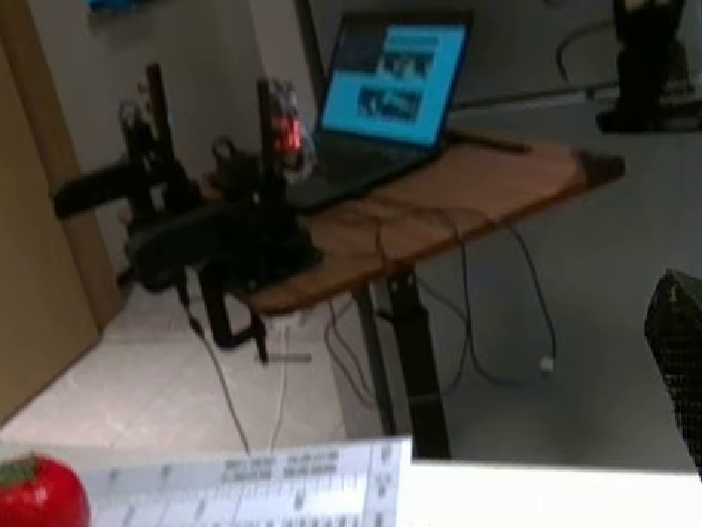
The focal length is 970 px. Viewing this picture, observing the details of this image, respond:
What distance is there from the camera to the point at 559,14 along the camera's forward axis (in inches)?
63.92

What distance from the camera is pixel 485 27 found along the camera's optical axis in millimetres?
1663

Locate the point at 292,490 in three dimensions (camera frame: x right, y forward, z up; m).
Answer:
(-0.039, 0.636, -0.151)

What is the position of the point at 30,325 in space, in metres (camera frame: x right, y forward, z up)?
(-0.898, 2.632, -0.172)

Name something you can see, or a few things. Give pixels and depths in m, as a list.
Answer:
- tomato (29, 517): 0.574 m

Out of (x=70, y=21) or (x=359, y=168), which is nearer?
(x=359, y=168)

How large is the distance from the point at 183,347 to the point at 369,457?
7.118 feet

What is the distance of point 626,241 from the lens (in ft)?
6.055

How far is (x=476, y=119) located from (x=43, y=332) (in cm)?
150.8

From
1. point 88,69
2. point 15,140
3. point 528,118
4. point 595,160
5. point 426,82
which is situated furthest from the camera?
point 88,69

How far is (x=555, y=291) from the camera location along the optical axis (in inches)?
75.61

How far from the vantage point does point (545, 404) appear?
202.6cm

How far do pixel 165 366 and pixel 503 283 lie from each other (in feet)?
3.721

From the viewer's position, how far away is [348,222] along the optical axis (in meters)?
1.297

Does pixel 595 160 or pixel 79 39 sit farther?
pixel 79 39

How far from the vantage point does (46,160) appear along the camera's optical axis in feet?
8.876

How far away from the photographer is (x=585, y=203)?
1.827 metres

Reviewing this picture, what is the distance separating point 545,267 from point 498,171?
592 millimetres
